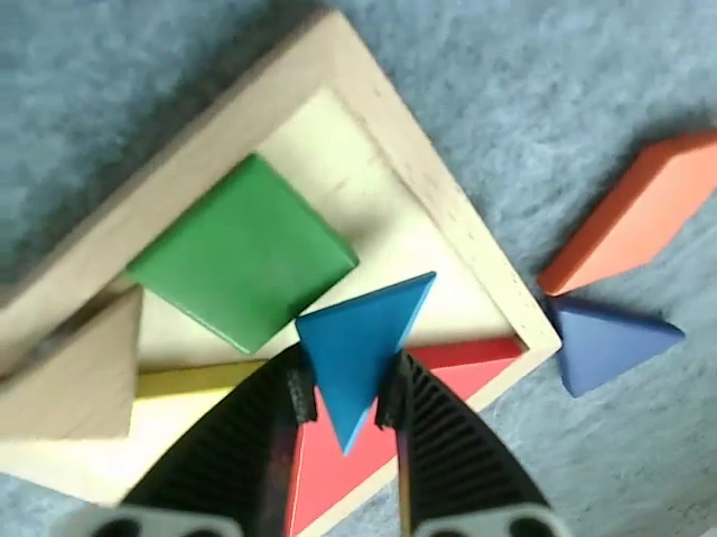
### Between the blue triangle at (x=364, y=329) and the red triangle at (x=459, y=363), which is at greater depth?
the red triangle

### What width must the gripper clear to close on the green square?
Around 1.3 inches across.

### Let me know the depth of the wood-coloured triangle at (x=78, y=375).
Maybe 3.9 inches.

